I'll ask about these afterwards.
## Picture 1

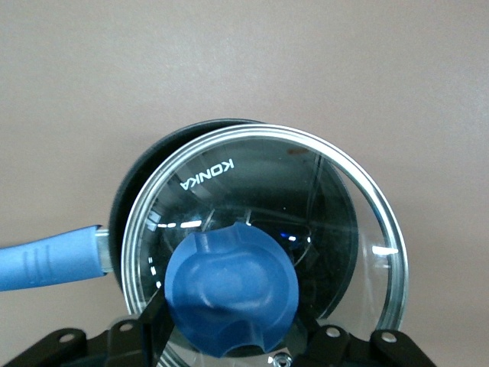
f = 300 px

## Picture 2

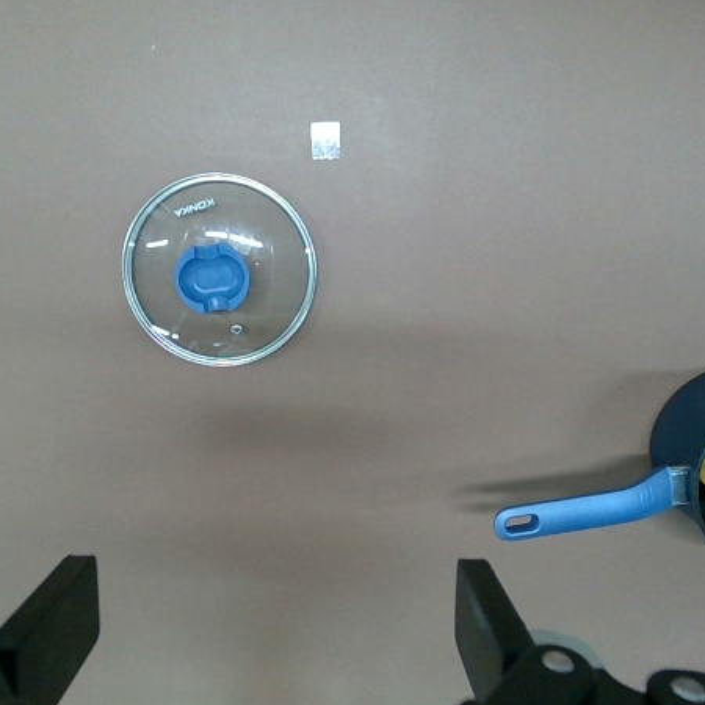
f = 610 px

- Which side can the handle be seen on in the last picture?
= right
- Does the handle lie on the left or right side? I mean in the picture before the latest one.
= left
